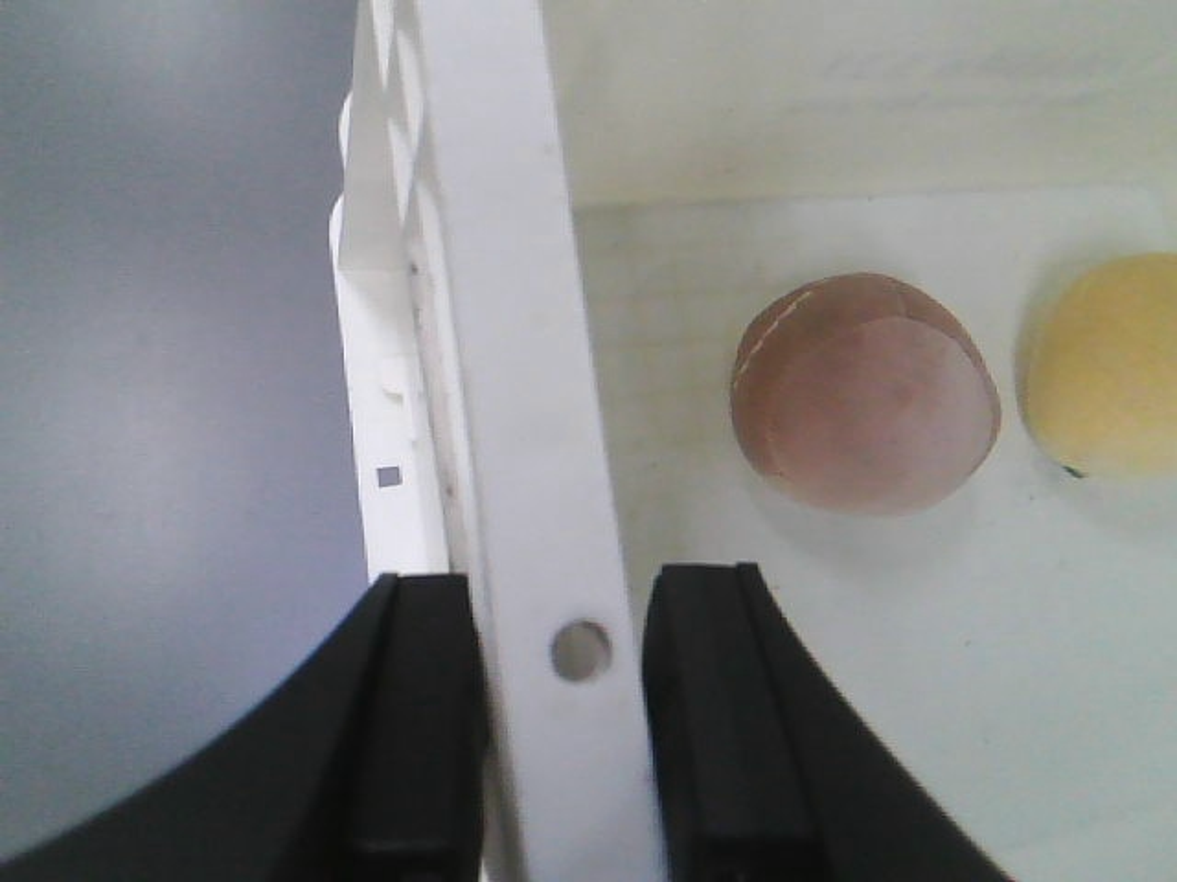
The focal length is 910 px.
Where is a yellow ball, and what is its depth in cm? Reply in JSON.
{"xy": [1108, 361], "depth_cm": 33.2}
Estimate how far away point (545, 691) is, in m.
0.082
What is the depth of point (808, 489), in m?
0.305
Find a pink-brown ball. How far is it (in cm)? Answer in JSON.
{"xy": [865, 390], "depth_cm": 28.6}
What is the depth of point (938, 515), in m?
0.348
